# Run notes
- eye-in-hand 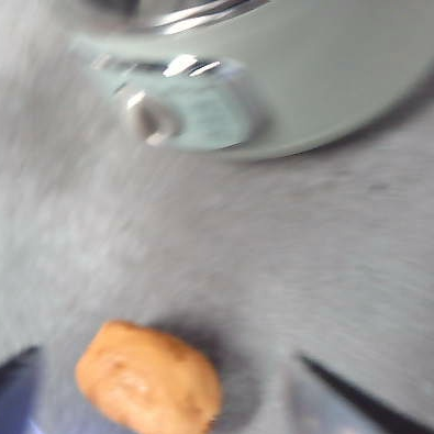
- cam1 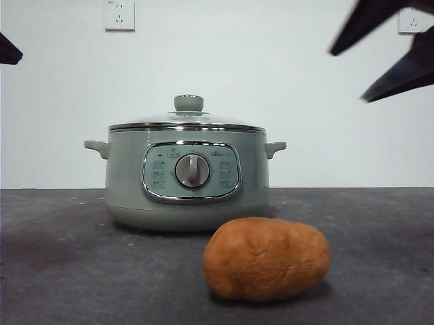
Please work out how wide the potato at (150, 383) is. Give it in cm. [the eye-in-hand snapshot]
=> 5.6cm.
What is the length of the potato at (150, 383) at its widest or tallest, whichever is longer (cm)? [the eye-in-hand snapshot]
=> 8.8cm.
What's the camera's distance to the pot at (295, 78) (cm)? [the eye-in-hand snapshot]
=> 24.4cm.
